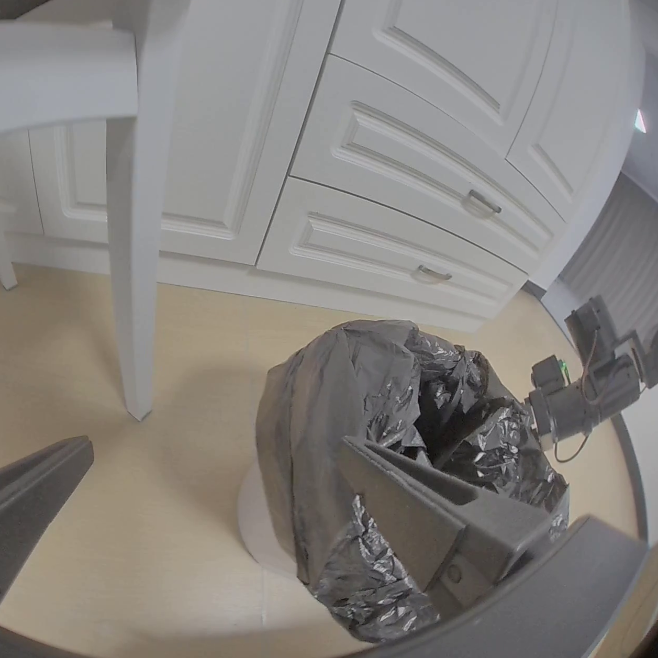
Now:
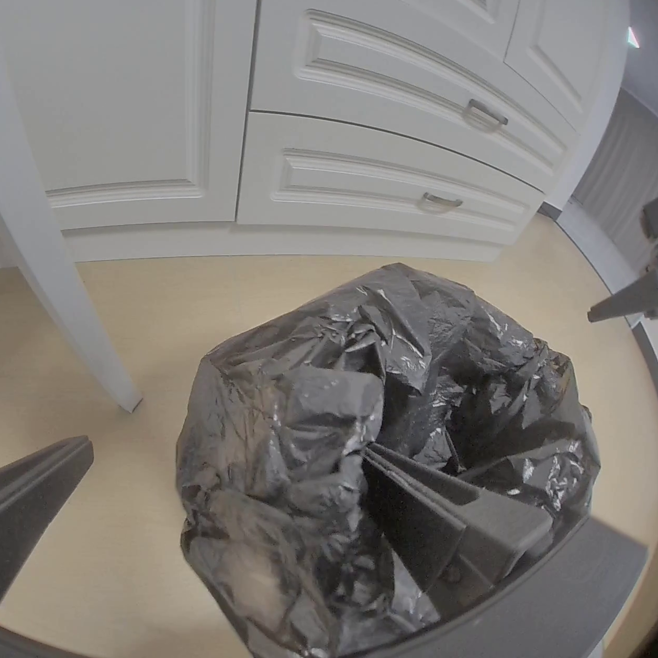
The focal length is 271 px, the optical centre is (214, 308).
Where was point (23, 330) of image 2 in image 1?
[40, 326]
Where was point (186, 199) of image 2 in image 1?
[217, 239]
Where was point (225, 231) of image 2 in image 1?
[244, 272]
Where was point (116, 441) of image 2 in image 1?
[122, 445]
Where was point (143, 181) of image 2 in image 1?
[184, 216]
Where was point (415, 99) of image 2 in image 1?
[424, 186]
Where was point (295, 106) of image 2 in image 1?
[326, 178]
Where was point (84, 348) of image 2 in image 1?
[134, 348]
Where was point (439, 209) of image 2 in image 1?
[430, 280]
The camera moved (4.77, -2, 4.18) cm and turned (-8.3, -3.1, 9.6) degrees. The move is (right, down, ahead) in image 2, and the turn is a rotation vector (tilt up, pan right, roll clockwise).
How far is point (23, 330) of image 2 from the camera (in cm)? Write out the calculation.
Match in image 1: (40, 326)
Lens distortion: too large to triangulate
Depth ~ 39.6 cm
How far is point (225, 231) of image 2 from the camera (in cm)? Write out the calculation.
Match in image 1: (244, 272)
Lens distortion: small
Corrected for the turn = (244, 272) rotated by (8.3, 3.1, -9.6) degrees = (250, 225)
Shift in x = 250 - 225 = 25 px
Pixels from centre = 250 - 214 = 36 px
Depth = (focal length * move right - pixels from centre * move ahead) / shift = (271 * 4.77 - 36 * 4.18) / 25 = (1292.67 - 150.48) / 25 = 1142.19 / 25 = 45.7 cm
